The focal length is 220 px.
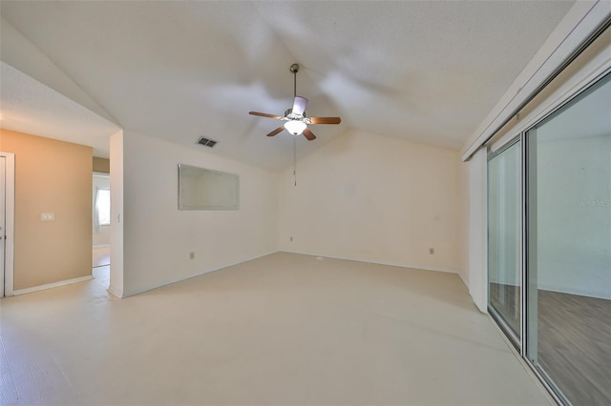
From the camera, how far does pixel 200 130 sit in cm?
340

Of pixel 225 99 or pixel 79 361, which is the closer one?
pixel 79 361

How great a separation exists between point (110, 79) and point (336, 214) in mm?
4237

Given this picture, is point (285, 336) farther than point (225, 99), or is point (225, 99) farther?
point (225, 99)

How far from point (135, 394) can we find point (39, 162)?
12.2ft

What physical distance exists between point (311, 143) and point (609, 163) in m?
4.03

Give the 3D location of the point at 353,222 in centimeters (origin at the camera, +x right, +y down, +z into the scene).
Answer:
(107, 44, 495)

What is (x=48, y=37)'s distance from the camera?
5.82 ft

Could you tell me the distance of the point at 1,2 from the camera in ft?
5.02

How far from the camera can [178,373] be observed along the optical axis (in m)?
1.57

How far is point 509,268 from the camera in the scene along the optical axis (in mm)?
2287

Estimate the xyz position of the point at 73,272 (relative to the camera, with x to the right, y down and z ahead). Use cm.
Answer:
(-363, 108, 348)

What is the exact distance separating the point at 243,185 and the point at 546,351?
4.75m

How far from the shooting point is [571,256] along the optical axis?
2125 mm

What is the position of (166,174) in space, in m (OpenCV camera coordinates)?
(-2.14, -0.43, 3.43)

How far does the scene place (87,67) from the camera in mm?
2033

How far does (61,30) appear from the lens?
5.72 ft

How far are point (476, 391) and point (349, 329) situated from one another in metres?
1.00

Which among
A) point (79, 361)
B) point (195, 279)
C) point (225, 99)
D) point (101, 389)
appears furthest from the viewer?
point (195, 279)

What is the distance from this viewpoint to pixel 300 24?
6.36 feet

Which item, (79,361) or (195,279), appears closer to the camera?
(79,361)

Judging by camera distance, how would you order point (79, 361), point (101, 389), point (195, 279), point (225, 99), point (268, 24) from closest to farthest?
point (101, 389) < point (79, 361) < point (268, 24) < point (225, 99) < point (195, 279)

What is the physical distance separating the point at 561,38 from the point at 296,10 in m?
1.68
